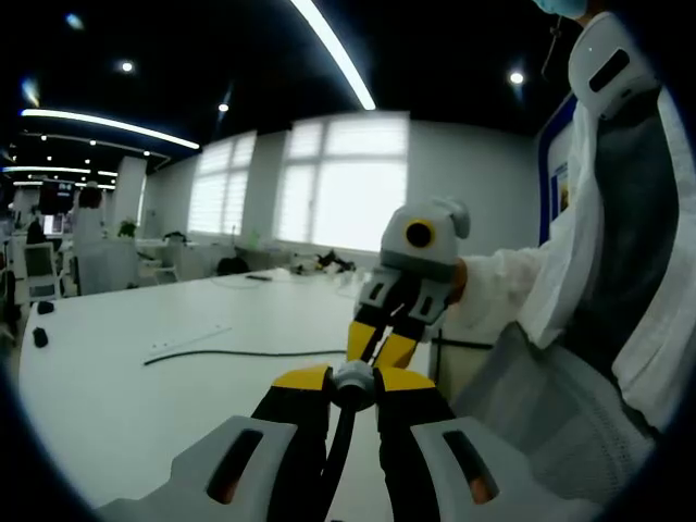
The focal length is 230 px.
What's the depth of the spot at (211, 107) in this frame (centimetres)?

234.3 centimetres.

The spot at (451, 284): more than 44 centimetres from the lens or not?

No.

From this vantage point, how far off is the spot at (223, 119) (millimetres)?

2712 millimetres.

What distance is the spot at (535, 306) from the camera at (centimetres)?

20.4 centimetres.

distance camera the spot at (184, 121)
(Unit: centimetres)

250.3 centimetres.

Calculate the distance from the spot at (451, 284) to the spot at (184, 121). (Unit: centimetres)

436.7 centimetres.

